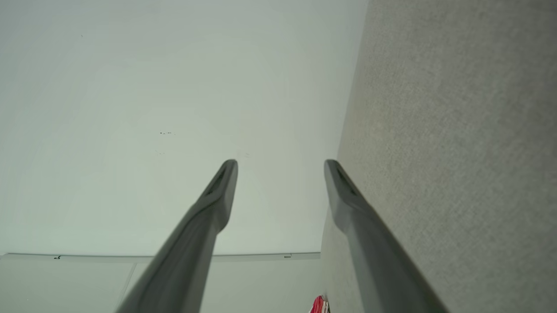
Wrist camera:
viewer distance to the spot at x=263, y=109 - 0.64m
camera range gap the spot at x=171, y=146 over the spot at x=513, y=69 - 0.60m
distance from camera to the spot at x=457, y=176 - 0.15m
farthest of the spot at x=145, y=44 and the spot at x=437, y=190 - the spot at x=145, y=44
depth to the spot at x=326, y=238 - 0.59m
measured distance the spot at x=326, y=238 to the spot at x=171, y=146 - 0.56m
